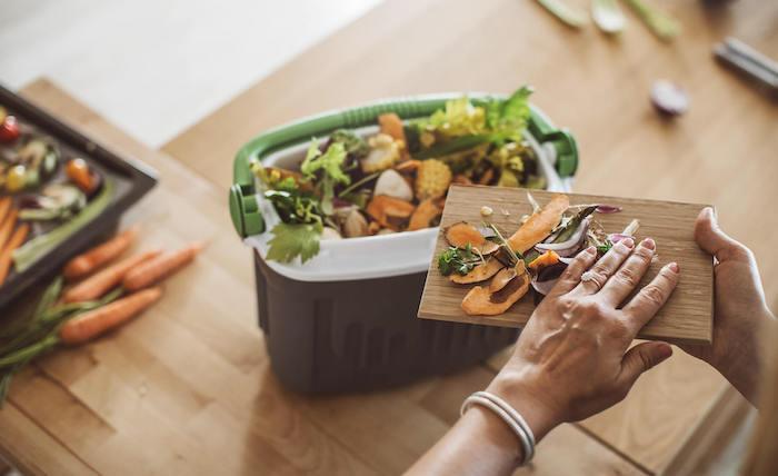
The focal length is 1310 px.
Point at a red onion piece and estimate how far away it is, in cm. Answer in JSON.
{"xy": [569, 243], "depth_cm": 99.0}
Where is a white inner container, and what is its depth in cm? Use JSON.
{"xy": [372, 246], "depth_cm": 108.2}
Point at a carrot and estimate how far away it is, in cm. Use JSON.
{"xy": [107, 317], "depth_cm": 129.9}
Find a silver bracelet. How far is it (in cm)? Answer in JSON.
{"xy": [506, 417], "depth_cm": 92.3}
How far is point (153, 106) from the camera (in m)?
1.660
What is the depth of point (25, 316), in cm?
131.2
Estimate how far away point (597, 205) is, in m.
1.018
